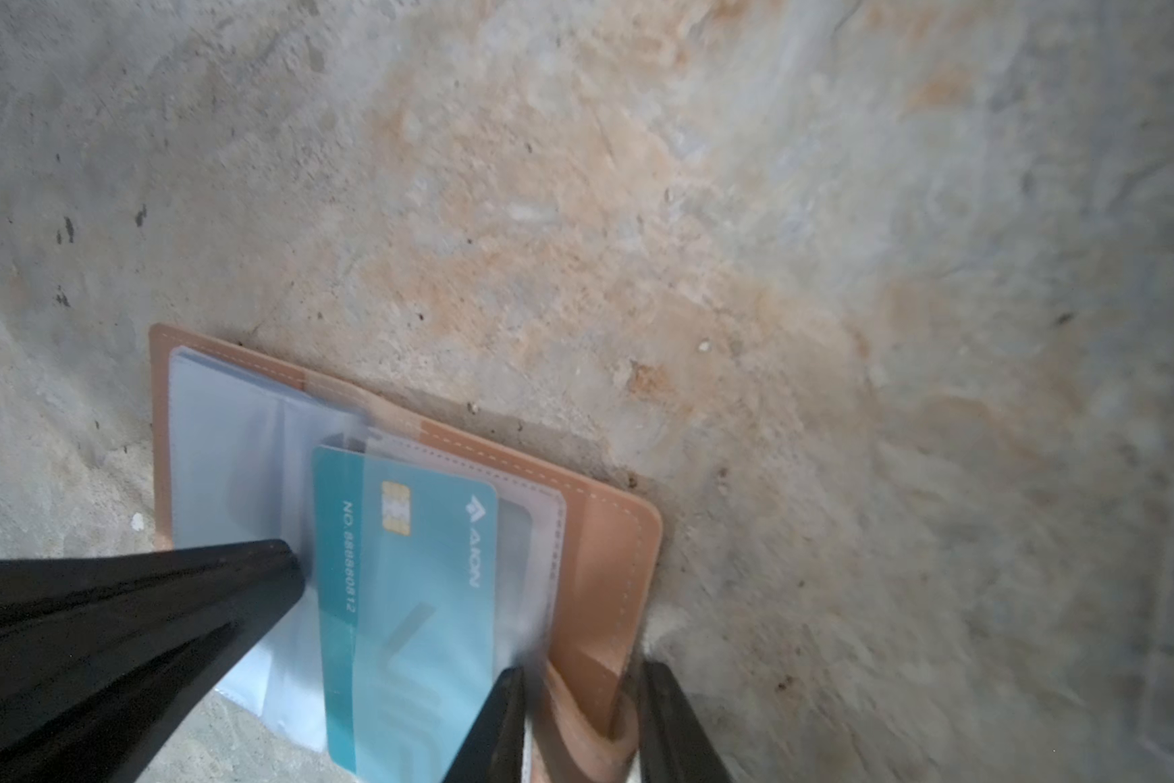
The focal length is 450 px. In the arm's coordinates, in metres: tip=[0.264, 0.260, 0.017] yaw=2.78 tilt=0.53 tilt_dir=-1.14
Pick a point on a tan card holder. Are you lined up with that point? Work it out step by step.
Tan card holder: pixel (588, 731)
Going straight down, the gripper lands at: (592, 677)
Gap right in the picture ≈ 0.000 m
Gap up in the picture ≈ -0.009 m
Picture right, in the arm's axes = (cos(yaw), sin(yaw)) = (cos(2.78), sin(2.78)) = (-0.935, 0.354)
Picture up, in the arm's axes = (-sin(yaw), cos(yaw)) = (-0.354, -0.935)
Move = gap right · picture right + gap up · picture up = 0.000 · (-0.935, 0.354) + (-0.009) · (-0.354, -0.935) = (0.003, 0.008) m
Target = tip + move = (0.264, 0.260) + (0.003, 0.008) = (0.267, 0.268) m
Length of the move = √(0.003² + 0.008²) = 0.009 m
Lined up (within 0.02 m)? 0.009 < 0.02, so yes
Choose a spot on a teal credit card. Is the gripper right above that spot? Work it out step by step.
Teal credit card: pixel (404, 521)
Going straight down, the gripper lands at: (592, 677)
Gap right in the picture ≈ -0.049 m
Gap up in the picture ≈ 0.027 m
Picture right, in the arm's axes = (cos(yaw), sin(yaw)) = (cos(2.78), sin(2.78)) = (-0.935, 0.354)
Picture up, in the arm's axes = (-sin(yaw), cos(yaw)) = (-0.354, -0.935)
Move = gap right · picture right + gap up · picture up = -0.049 · (-0.935, 0.354) + 0.027 · (-0.354, -0.935) = (0.036, -0.043) m
Target = tip + move = (0.264, 0.260) + (0.036, -0.043) = (0.300, 0.217) m
Length of the move = √(0.036² + (-0.043)²) = 0.056 m
Lined up (within 0.02 m)? 0.056 ≥ 0.02, so no
